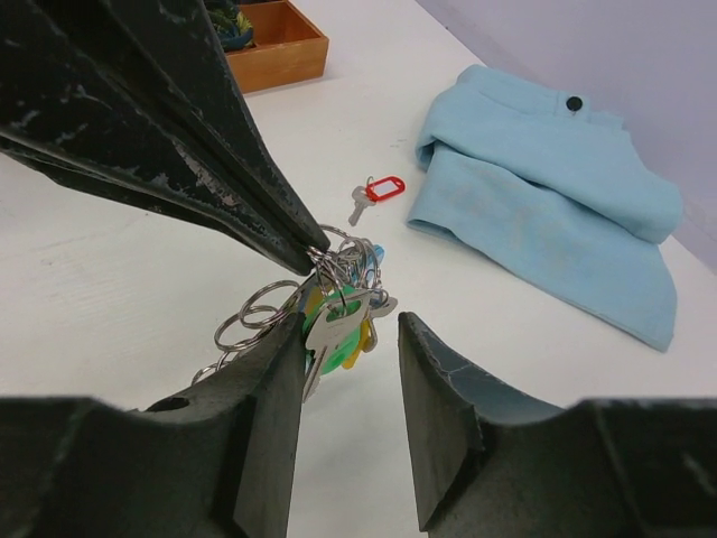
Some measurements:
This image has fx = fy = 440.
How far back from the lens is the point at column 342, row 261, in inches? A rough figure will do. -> 5 in.
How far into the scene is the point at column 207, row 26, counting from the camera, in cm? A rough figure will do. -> 8 cm.
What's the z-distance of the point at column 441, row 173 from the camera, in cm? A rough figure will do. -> 42 cm.
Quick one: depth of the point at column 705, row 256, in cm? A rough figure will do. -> 50 cm.
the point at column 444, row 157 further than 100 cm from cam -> No.
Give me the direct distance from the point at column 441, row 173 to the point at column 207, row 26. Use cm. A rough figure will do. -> 36 cm.
